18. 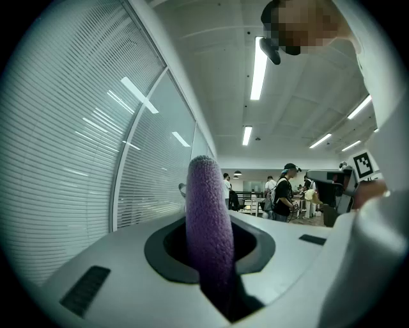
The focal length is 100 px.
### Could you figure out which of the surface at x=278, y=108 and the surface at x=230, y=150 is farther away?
The surface at x=230, y=150

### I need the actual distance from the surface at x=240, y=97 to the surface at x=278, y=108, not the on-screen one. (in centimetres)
145 cm

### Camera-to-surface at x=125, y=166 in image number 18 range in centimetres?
56 cm

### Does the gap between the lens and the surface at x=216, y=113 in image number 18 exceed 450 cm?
No

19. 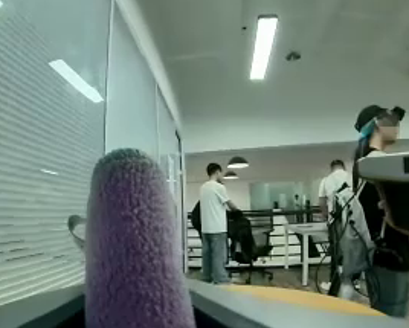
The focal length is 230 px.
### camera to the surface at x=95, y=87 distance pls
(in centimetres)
95 cm

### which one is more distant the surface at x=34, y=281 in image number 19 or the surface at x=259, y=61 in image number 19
The surface at x=259, y=61 in image number 19

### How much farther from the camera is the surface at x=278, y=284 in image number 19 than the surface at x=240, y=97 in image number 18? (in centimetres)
53 cm

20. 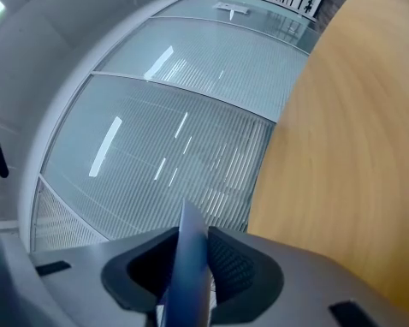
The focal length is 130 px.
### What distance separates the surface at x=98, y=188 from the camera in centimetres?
68 cm

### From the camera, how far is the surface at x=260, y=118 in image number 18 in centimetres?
331 cm

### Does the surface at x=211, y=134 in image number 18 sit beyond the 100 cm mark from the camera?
Yes

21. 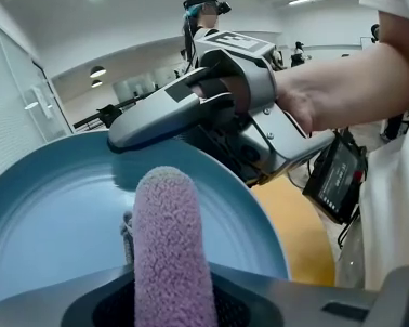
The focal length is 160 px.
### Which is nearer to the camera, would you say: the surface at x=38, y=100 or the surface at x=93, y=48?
The surface at x=38, y=100

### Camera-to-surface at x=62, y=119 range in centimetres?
226 cm

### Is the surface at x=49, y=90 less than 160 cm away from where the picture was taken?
No

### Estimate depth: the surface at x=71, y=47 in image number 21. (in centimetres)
232 cm

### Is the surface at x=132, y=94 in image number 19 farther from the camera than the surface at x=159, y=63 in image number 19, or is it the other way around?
The surface at x=159, y=63 in image number 19

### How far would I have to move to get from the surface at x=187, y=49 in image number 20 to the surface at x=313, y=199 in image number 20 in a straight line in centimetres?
128 cm

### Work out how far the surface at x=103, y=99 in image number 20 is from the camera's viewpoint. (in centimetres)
80 cm

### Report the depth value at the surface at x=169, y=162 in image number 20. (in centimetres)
72 cm

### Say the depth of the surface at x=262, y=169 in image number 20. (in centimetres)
63 cm

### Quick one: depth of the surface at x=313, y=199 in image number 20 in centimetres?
24 cm

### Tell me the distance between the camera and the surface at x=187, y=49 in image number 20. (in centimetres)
88 cm

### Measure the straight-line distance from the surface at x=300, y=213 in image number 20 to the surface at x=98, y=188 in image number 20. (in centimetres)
101 cm

